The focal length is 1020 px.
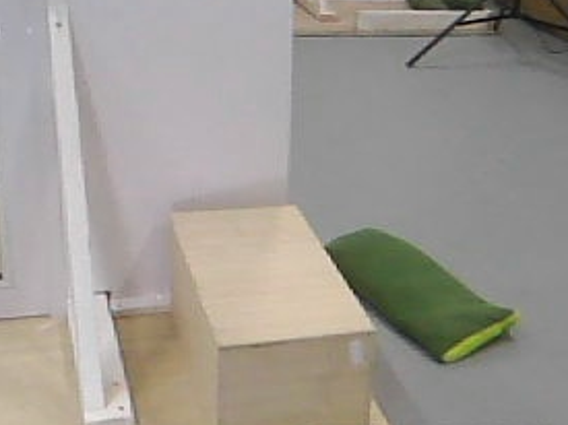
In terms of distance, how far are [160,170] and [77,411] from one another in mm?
458

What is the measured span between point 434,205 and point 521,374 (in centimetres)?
79.0

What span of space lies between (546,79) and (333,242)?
175.9 centimetres

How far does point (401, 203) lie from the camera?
2540mm

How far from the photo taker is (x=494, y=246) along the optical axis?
7.580 ft

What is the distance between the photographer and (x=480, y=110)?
10.742 feet

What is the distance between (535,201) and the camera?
2.56 m

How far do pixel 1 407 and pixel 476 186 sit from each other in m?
1.42

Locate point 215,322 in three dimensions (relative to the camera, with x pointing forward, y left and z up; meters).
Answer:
(1.514, 0.098, -0.163)

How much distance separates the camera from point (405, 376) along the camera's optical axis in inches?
70.83

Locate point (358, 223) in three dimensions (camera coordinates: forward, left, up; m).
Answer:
(2.415, -0.176, -0.028)

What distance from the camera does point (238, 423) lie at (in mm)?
1496

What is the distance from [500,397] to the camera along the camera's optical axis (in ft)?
5.70

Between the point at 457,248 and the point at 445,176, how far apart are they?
1.490ft

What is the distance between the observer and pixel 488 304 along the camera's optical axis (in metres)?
1.95

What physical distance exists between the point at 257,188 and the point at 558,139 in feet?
4.63

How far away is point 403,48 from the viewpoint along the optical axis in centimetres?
397.3

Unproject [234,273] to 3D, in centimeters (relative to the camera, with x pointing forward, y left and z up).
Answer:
(166.1, 7.9, -9.9)
